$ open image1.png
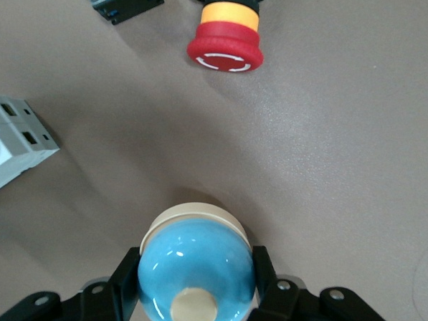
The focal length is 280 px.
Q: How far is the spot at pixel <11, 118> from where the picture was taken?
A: The spot at pixel <11, 118> sits about 14.0 cm away.
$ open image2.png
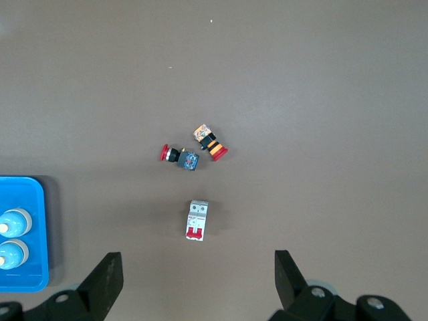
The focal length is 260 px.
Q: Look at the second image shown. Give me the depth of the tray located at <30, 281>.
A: About 58.9 cm from the camera.
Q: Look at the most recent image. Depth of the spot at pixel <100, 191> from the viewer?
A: About 58.1 cm.
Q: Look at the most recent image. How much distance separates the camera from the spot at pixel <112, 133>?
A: 56.6 cm.
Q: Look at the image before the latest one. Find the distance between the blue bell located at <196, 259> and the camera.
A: Its depth is about 12.0 cm.
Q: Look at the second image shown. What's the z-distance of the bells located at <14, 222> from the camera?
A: Close to 55.5 cm.
